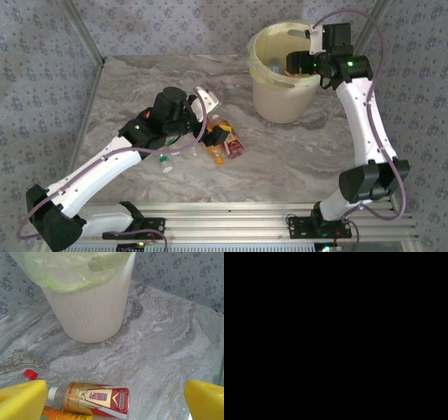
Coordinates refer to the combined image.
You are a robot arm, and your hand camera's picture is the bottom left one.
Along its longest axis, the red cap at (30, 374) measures 34 millimetres.
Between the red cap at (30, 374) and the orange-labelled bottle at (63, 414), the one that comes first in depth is the orange-labelled bottle.
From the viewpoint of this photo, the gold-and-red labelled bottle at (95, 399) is 284 millimetres away.
